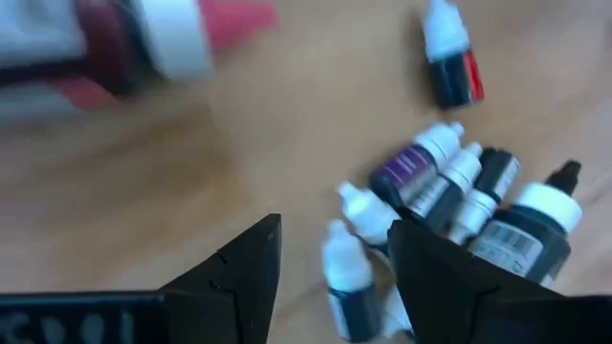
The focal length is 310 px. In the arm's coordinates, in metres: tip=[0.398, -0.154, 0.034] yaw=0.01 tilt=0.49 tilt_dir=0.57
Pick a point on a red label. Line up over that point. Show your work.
Red label: pixel (476, 90)
Going straight down, the gripper lands at: (314, 217)
Gap right in the image: about 0.069 m
Gap up in the image: about 0.052 m
Image right, in the arm's axes = (cos(yaw), sin(yaw)) = (cos(0.01), sin(0.01)) = (1.000, 0.010)
Image up, in the arm's axes = (-sin(yaw), cos(yaw)) = (-0.010, 1.000)
Move = gap right * image right + gap up * image up = 0.069 * (1.000, 0.010) + 0.052 * (-0.010, 1.000) = (0.068, 0.053) m
New position = tip + move = (0.398, -0.154) + (0.068, 0.053) = (0.466, -0.101) m
Distance to move = sqrt(0.068^2 + 0.053^2) = 0.086 m
Lined up already (within 0.02 m)? 0.086 >= 0.02, so no
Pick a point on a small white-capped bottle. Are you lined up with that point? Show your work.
Small white-capped bottle: pixel (347, 267)
Going straight down, the gripper lands at: (314, 217)
Gap right in the image: about 0.007 m
Gap up in the image: about -0.017 m
Image right, in the arm's axes = (cos(yaw), sin(yaw)) = (cos(0.01), sin(0.01)) = (1.000, 0.010)
Image up, in the arm's axes = (-sin(yaw), cos(yaw)) = (-0.010, 1.000)
Move = gap right * image right + gap up * image up = 0.007 * (1.000, 0.010) + (-0.017) * (-0.010, 1.000) = (0.007, -0.017) m
New position = tip + move = (0.398, -0.154) + (0.007, -0.017) = (0.405, -0.171) m
Distance to move = sqrt(0.007^2 + (-0.017)^2) = 0.018 m
Lined up (within 0.02 m)? 0.018 < 0.02, so yes
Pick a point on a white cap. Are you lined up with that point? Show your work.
White cap: pixel (545, 199)
Going straight down, the gripper lands at: (314, 217)
Gap right in the image: about 0.100 m
Gap up in the image: about 0.004 m
Image right, in the arm's axes = (cos(yaw), sin(yaw)) = (cos(0.01), sin(0.01)) = (1.000, 0.010)
Image up, in the arm's axes = (-sin(yaw), cos(yaw)) = (-0.010, 1.000)
Move = gap right * image right + gap up * image up = 0.100 * (1.000, 0.010) + 0.004 * (-0.010, 1.000) = (0.100, 0.005) m
New position = tip + move = (0.398, -0.154) + (0.100, 0.005) = (0.498, -0.149) m
Distance to move = sqrt(0.100^2 + 0.005^2) = 0.100 m
Lined up (within 0.02 m)? 0.100 >= 0.02, so no
